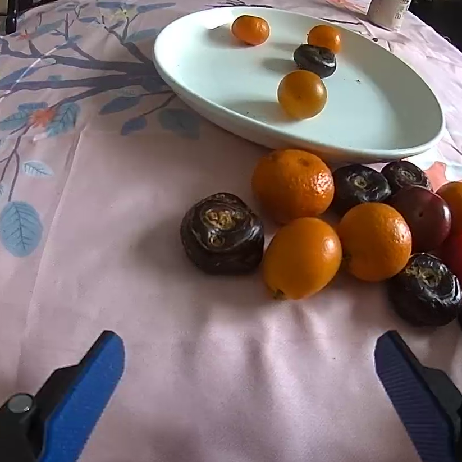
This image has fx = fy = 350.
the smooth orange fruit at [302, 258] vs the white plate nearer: The smooth orange fruit
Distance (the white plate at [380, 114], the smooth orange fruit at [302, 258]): 20 cm
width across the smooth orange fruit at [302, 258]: 4 cm
